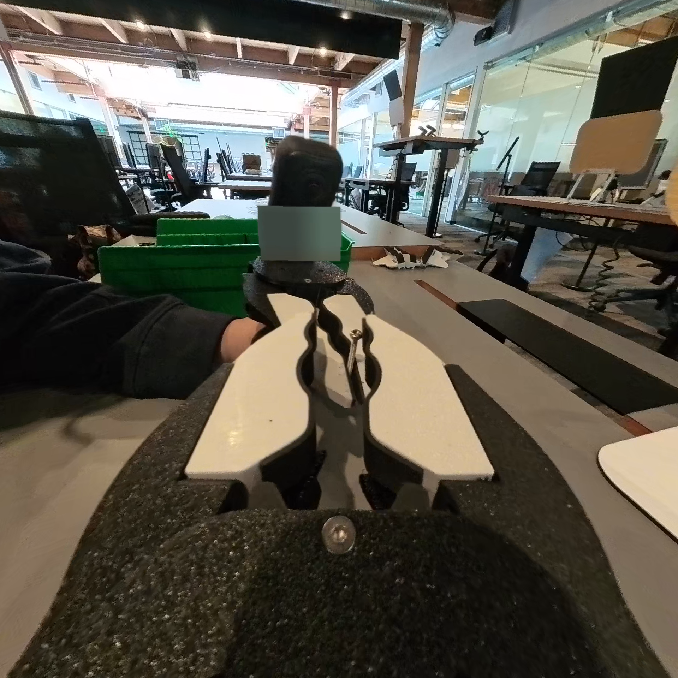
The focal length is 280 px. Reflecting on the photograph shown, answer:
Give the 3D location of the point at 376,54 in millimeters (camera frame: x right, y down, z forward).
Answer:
(551, -4206, 4207)

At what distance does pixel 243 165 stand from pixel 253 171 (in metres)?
0.186

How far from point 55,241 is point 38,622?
4.443 ft

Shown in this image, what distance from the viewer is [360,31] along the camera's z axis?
4038 mm

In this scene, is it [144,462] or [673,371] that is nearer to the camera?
[144,462]

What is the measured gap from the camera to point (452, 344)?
35.4 centimetres

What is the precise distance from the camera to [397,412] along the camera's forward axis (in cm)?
7.6

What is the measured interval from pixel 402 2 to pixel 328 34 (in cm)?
103.1

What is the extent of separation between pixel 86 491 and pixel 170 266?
8.87 inches

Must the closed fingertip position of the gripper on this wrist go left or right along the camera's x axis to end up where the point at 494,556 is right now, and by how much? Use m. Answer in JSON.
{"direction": "right", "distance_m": 0.025}

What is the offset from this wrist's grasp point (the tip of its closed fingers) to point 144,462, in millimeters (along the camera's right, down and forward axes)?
(-44, 38, -79)

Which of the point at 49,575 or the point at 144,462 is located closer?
the point at 144,462

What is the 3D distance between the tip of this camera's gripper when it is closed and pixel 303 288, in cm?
7.3

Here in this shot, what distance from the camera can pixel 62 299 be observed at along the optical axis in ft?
0.828

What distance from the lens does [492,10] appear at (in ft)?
13.408

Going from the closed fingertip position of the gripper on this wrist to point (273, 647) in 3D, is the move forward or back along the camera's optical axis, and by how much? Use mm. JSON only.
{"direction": "back", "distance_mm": 106}

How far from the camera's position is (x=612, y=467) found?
205mm

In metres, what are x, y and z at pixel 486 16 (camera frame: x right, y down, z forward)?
(2.118, -4.629, 4.086)

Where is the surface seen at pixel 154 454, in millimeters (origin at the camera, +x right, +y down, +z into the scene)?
(-42, 27, 65)

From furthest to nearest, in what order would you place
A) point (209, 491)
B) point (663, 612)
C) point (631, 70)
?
1. point (631, 70)
2. point (663, 612)
3. point (209, 491)

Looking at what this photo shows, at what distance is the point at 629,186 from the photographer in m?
2.189

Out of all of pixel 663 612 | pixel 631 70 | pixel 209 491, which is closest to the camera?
pixel 209 491

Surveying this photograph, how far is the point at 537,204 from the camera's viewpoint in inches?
61.29

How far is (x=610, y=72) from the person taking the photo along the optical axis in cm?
128.4

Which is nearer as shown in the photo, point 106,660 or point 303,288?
point 106,660

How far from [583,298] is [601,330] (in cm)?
261.9
